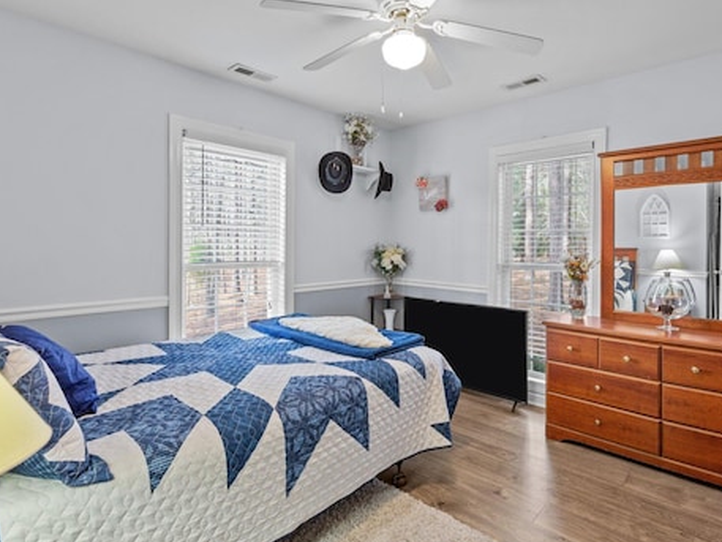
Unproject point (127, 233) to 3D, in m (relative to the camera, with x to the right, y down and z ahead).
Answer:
(-1.49, -0.26, 3.04)

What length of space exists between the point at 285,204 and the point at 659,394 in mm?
3062

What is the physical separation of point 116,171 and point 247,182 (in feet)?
2.98

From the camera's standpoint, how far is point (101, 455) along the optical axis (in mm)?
1549

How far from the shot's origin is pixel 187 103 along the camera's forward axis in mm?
3214

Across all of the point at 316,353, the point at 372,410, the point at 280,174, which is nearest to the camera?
the point at 372,410

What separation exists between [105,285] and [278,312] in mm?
1289

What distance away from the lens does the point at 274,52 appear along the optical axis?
283 centimetres

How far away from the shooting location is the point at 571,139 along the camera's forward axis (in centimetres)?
318

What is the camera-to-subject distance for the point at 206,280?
346 cm

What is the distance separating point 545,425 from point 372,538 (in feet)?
5.12

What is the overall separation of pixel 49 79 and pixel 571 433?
389 centimetres

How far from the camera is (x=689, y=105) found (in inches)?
102

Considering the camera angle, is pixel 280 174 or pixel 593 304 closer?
pixel 593 304

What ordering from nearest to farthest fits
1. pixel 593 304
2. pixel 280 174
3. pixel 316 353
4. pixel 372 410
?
pixel 372 410 → pixel 316 353 → pixel 593 304 → pixel 280 174

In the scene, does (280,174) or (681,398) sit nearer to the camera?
(681,398)

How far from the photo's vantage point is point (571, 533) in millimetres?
1989

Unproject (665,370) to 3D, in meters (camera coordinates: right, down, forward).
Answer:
(1.80, 0.59, 2.37)

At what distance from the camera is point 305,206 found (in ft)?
12.9

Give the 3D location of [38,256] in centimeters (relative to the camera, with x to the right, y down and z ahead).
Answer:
(-181, -9, 273)

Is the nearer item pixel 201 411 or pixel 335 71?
pixel 201 411

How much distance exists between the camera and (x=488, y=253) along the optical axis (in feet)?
12.5

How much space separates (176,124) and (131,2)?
0.91 m
